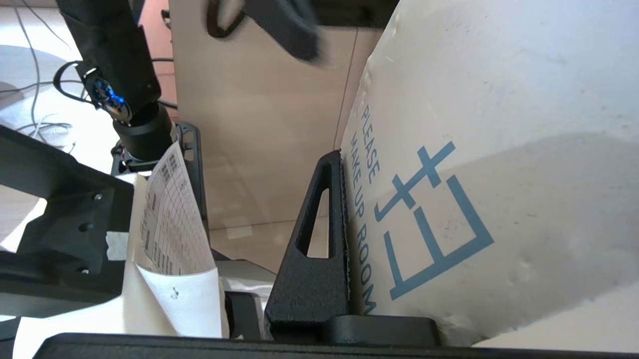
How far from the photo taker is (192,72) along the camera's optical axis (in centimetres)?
66.5

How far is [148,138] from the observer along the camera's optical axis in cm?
54.0

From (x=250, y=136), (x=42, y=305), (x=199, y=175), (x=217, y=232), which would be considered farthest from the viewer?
(x=217, y=232)

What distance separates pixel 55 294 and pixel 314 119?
0.713m

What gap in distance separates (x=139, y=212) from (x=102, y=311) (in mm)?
79

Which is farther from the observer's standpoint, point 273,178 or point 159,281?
point 273,178

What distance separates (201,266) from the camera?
0.391 metres

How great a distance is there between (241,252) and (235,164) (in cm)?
32.2

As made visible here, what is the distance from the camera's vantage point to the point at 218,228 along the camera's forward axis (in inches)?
42.49

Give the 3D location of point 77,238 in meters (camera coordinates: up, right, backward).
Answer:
(-0.039, -0.162, -0.214)

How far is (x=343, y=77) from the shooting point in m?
0.775

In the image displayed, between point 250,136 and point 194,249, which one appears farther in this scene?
point 250,136

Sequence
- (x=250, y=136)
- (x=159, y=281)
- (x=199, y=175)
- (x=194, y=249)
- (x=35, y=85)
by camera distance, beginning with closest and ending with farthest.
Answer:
(x=159, y=281) → (x=194, y=249) → (x=199, y=175) → (x=250, y=136) → (x=35, y=85)

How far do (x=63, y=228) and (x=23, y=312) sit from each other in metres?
0.054

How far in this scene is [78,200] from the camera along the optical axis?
233 mm

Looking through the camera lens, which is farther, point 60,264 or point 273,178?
point 273,178

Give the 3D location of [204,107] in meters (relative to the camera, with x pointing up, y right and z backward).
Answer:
(0.163, -0.263, -0.733)

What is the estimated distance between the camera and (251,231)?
1099 millimetres

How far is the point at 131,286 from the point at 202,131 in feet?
2.005

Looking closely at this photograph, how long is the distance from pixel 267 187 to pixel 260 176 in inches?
2.22

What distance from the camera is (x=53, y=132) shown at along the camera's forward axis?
1.214 meters

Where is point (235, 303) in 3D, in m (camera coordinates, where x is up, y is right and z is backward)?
(-0.268, -0.182, -0.691)

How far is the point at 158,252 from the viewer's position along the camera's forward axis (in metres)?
0.283
